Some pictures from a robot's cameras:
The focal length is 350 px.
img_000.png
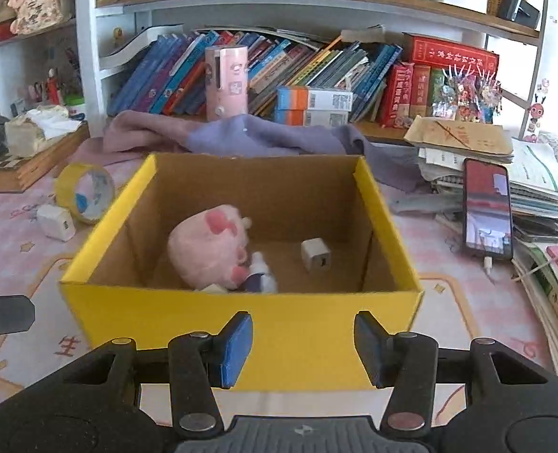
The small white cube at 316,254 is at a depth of 15.0 inches.
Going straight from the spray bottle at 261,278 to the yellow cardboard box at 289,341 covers 4.5 inches.
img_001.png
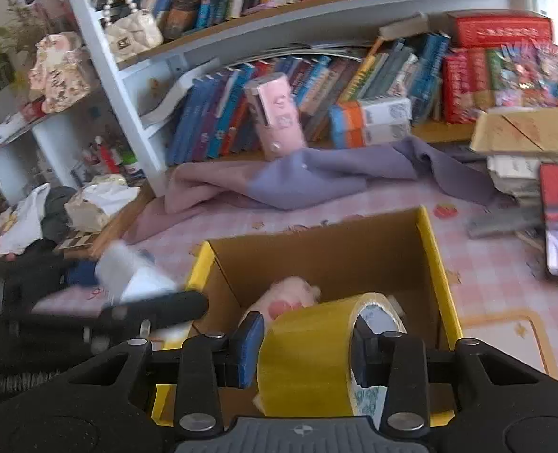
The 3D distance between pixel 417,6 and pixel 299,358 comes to 30.4 inches.
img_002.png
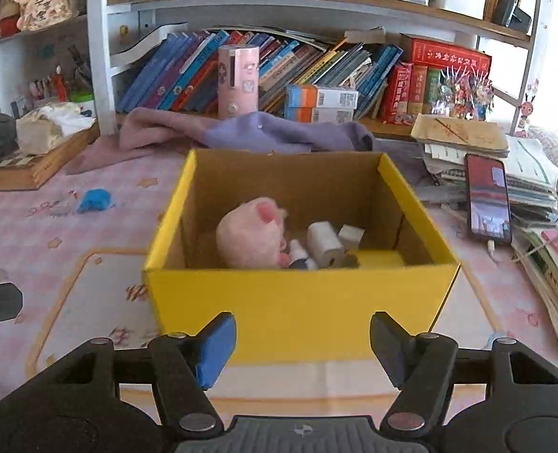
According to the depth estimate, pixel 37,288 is 14.4 inches from the camera.
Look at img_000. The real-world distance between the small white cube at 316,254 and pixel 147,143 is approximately 16.9 inches.
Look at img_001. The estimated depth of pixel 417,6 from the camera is 24.1 inches.
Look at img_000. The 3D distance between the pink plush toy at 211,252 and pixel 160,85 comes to 22.2 inches.
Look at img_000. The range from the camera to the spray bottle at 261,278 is 13.3 inches.
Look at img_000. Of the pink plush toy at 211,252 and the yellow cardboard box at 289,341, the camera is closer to the yellow cardboard box.
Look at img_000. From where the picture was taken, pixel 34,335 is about 11.7 inches away.
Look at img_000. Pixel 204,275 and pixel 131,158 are 16.7 inches apart.
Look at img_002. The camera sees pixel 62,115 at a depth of 21.9 inches.
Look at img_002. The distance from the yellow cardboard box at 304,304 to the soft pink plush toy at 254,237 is 4.8 inches.
